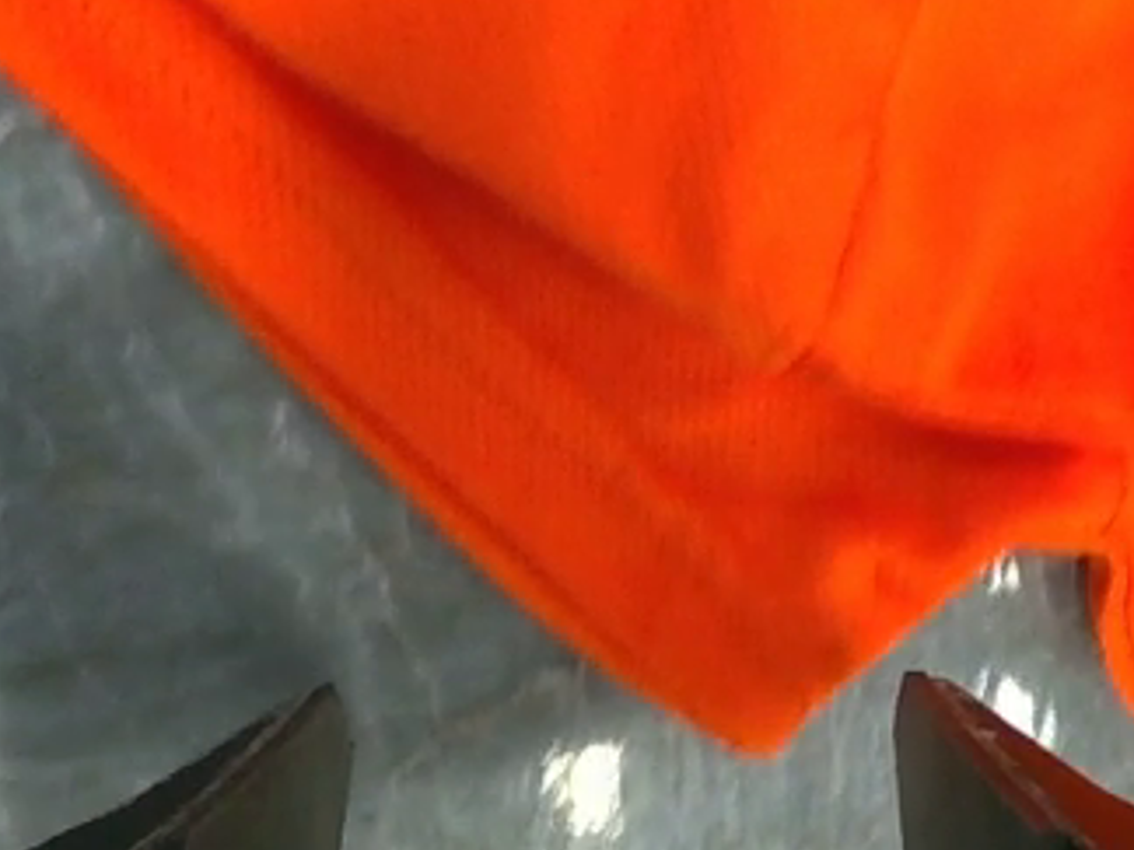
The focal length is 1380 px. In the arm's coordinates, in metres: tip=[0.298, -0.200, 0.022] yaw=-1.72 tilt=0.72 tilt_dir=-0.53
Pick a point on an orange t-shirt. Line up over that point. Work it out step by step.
Orange t-shirt: pixel (813, 155)
Spot straight below the gripper: (581, 683)
Offset right in the image ≈ 0.017 m
Offset up in the image ≈ 0.058 m
Image right, in the arm's axes = (cos(yaw), sin(yaw)) = (cos(-1.72), sin(-1.72)) = (-0.149, -0.989)
Image up, in the arm's axes = (-sin(yaw), cos(yaw)) = (0.989, -0.149)
Move = offset right × image right + offset up × image up = 0.017 × (-0.149, -0.989) + 0.058 × (0.989, -0.149) = (0.055, -0.025) m
New position = tip + move = (0.298, -0.200) + (0.055, -0.025) = (0.353, -0.225) m
Distance to move = √(0.055² + (-0.025)²) = 0.060 m
Already lined up (within 0.02 m)? 0.060 ≥ 0.02, so no
